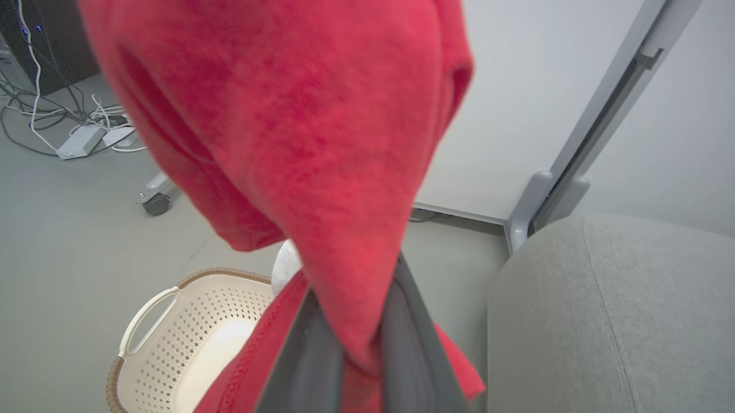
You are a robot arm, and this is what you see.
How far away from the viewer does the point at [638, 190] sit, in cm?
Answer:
56.5
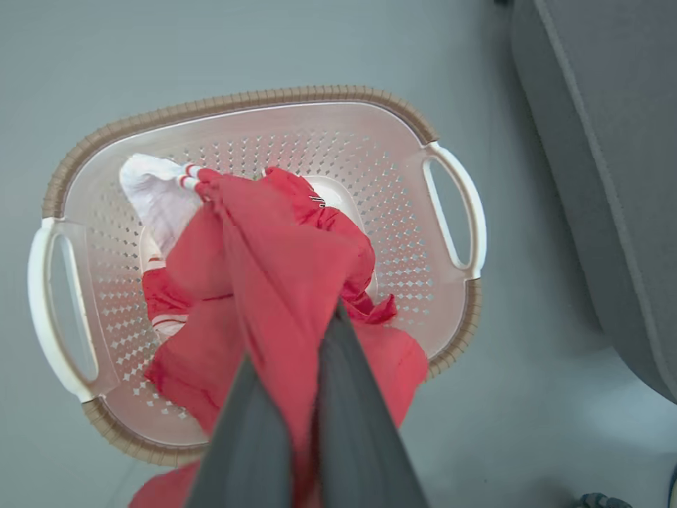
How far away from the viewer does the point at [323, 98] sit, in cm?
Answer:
26.4
